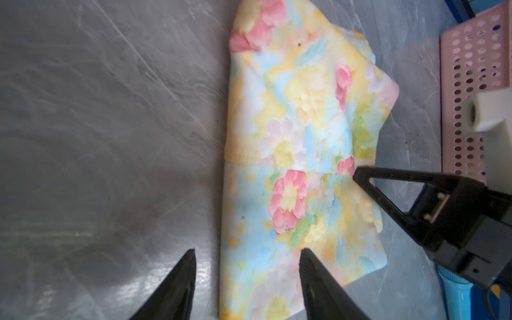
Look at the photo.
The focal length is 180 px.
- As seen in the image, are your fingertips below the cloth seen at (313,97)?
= yes
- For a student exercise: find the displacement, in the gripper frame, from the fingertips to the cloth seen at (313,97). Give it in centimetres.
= 4.9 to the right, 6.4 up, 8.3 forward
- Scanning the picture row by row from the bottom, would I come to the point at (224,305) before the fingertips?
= yes
